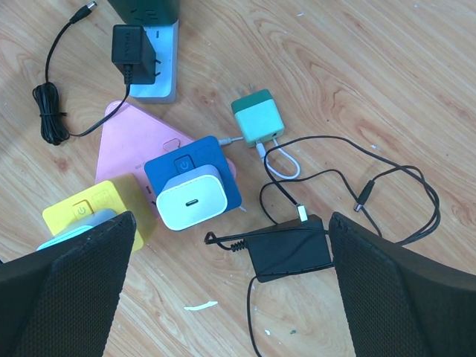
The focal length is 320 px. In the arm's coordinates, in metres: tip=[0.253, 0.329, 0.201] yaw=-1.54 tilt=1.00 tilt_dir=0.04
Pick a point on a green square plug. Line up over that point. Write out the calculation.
Green square plug: pixel (256, 114)
Going straight down, the gripper lands at: (243, 218)
Gap right in the picture ~ 0.015 m
Gap up in the picture ~ 0.100 m
Picture right, in the arm's axes = (cos(yaw), sin(yaw)) = (cos(-1.54), sin(-1.54)) = (0.031, -1.000)
Picture up, in the arm's axes = (-sin(yaw), cos(yaw)) = (1.000, 0.031)
Move = gap right * picture right + gap up * picture up = 0.015 * (0.031, -1.000) + 0.100 * (1.000, 0.031) = (0.100, -0.012) m
New position = tip + move = (0.253, 0.329) + (0.100, -0.012) = (0.353, 0.317) m
Length of the move = sqrt(0.100**2 + (-0.012)**2) = 0.101 m
Lined up already (within 0.02 m)? 0.101 >= 0.02, so no
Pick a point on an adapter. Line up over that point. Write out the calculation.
Adapter: pixel (134, 53)
Going straight down, the gripper lands at: (243, 218)
Gap right in the picture ~ -0.089 m
Gap up in the picture ~ 0.137 m
Picture right, in the arm's axes = (cos(yaw), sin(yaw)) = (cos(-1.54), sin(-1.54)) = (0.031, -1.000)
Picture up, in the arm's axes = (-sin(yaw), cos(yaw)) = (1.000, 0.031)
Move = gap right * picture right + gap up * picture up = -0.089 * (0.031, -1.000) + 0.137 * (1.000, 0.031) = (0.134, 0.093) m
New position = tip + move = (0.253, 0.329) + (0.134, 0.093) = (0.387, 0.422) m
Length of the move = sqrt(0.134**2 + 0.093**2) = 0.163 m
Lined up already (within 0.02 m)? 0.163 >= 0.02, so no
